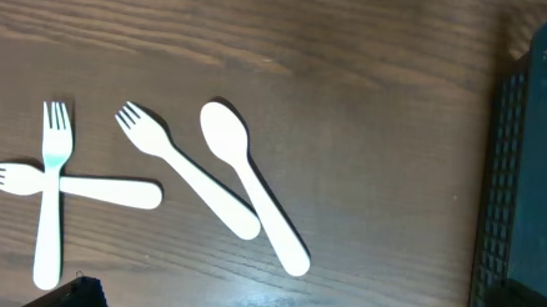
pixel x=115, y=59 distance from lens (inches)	14.4
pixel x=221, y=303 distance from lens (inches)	13.5
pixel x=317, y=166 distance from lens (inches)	13.4
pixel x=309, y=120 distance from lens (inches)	13.6
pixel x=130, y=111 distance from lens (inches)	14.1
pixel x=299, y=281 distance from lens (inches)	13.3
